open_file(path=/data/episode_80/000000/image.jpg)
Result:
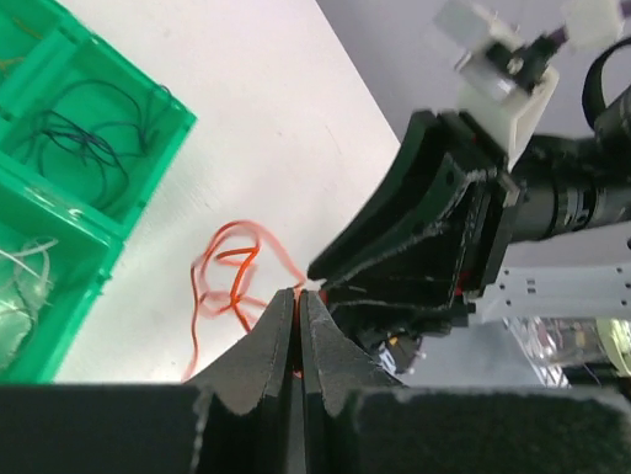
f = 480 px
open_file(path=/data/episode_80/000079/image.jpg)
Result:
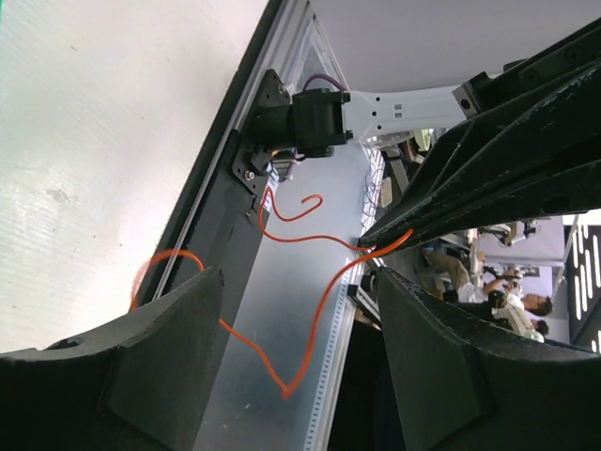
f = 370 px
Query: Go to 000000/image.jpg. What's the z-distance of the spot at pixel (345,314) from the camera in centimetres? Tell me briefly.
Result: 61.8 cm from the camera.
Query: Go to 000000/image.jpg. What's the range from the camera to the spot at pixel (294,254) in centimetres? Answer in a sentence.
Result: I'd say 59.3 cm.
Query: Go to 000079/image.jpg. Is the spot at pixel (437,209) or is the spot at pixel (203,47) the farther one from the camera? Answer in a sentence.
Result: My answer is the spot at pixel (203,47).
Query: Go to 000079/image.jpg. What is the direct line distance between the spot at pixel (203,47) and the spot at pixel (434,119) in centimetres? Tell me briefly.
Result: Roughly 30.6 cm.
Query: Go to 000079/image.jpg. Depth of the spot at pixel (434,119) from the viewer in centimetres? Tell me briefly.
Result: Maybe 46.3 cm.
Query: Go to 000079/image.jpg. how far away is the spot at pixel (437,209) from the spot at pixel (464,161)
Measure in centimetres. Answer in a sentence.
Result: They're about 3.5 cm apart.
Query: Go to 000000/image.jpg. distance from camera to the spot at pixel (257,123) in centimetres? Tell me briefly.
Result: About 60.1 cm.
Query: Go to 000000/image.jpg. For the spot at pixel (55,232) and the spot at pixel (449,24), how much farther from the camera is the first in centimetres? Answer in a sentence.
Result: Depth difference is 14.2 cm.
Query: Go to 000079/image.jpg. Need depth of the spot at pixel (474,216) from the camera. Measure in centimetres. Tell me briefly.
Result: Maybe 16.4 cm.
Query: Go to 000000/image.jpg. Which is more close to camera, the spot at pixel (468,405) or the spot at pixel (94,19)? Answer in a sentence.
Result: It's the spot at pixel (468,405).
